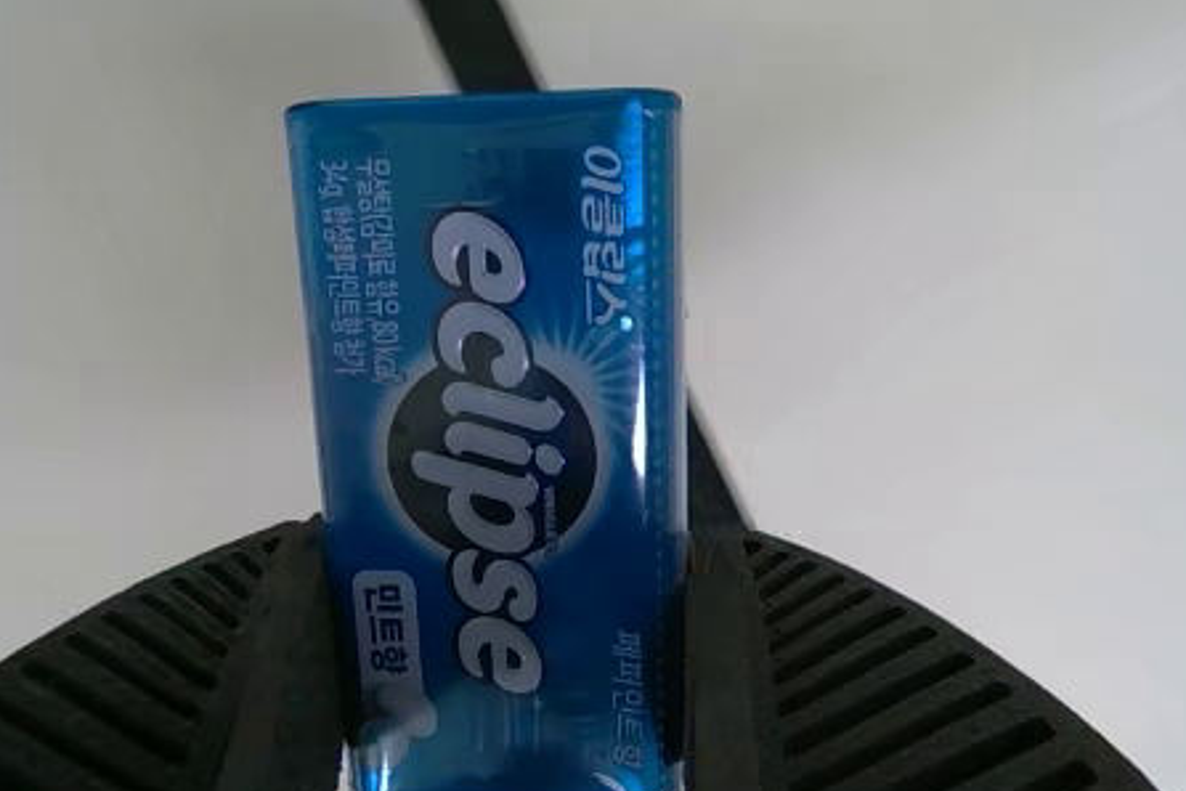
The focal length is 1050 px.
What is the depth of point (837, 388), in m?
0.235
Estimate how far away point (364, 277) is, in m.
0.099
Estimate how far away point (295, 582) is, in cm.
10.4
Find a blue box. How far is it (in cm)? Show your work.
Location: (486, 234)
Edges: (321, 463), (684, 449)
Apparent size = √((684 - 321)² + (463 - 449)²) = 363 px
True size ≈ 3.6 cm
Distance from the camera = focal length · true size / apparent size = 1050 · 3.6 / 363 = 10.4 cm
